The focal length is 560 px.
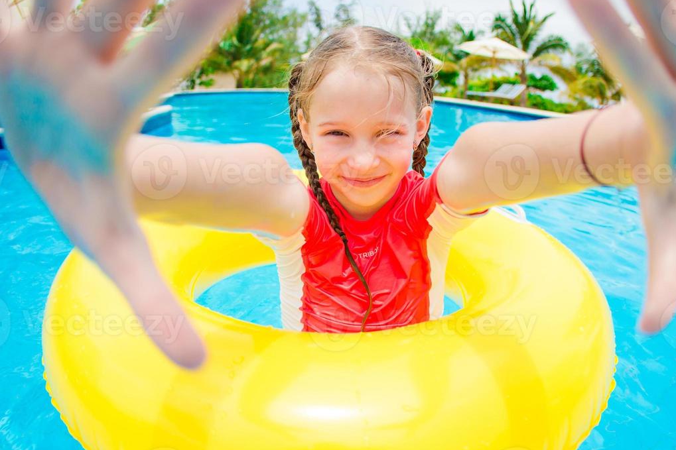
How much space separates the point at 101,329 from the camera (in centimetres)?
166

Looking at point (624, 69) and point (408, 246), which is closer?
point (624, 69)

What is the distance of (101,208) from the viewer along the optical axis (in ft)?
2.89

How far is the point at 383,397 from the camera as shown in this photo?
1362 millimetres

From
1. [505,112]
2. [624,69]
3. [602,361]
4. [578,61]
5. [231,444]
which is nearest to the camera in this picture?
[624,69]

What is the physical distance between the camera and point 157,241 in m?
2.37

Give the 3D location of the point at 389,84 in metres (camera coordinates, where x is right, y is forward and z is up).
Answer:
(0.14, 1.44, 0.37)

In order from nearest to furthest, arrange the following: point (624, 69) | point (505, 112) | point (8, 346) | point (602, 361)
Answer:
point (624, 69) → point (602, 361) → point (8, 346) → point (505, 112)

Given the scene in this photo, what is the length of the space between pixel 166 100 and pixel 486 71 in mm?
10852

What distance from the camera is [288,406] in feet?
4.48

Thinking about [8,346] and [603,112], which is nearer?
[603,112]

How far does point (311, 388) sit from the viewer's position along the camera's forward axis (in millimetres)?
1387

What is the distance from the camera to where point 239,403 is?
138 cm

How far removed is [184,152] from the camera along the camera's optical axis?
1.16 meters

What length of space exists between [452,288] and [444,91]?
17808 mm

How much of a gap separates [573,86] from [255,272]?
14670 mm

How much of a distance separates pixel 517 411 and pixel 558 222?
166 inches

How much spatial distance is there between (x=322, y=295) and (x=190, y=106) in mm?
12800

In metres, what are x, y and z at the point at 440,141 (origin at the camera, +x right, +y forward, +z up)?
(1.81, 9.68, 1.47)

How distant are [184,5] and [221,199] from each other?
53 cm

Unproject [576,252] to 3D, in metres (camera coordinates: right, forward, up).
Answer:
(1.98, 4.53, -0.23)

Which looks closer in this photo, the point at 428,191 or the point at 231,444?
the point at 231,444

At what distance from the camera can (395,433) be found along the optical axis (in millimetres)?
1327
